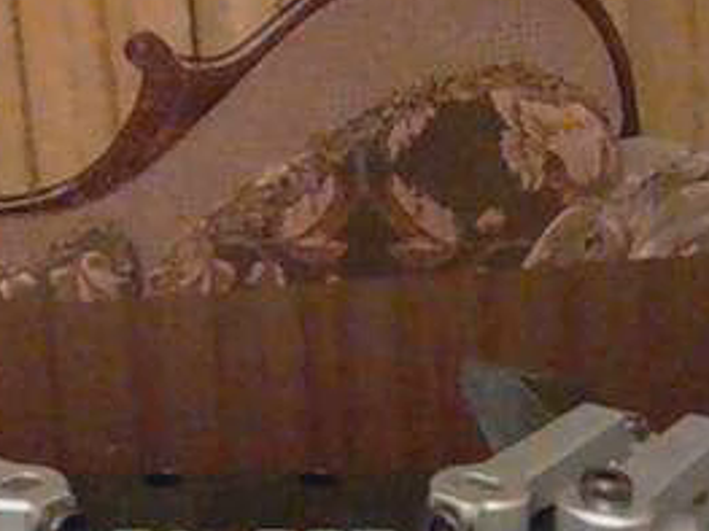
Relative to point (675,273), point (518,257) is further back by 0.90 m.
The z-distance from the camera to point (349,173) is 1.55 m.
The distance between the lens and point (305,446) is 0.41 m.
